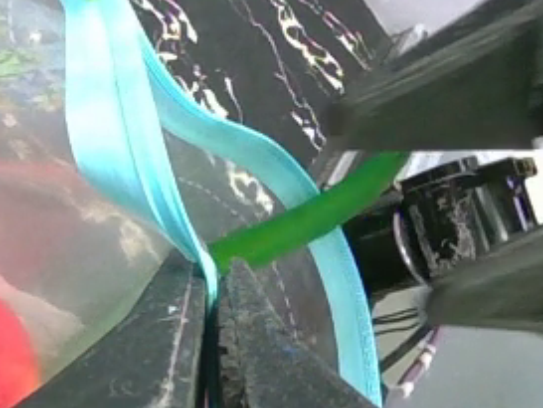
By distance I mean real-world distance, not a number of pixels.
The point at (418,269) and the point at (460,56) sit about 15.1in from each other.
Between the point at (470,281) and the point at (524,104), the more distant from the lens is the point at (524,104).
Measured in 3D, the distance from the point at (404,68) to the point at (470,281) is 2.1in.
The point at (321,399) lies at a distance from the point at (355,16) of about 27.2in.
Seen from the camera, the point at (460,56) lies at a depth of 7.6in.
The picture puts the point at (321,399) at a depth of 3.4in.
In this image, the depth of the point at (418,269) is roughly 22.2in.
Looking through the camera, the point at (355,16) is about 29.5in away.
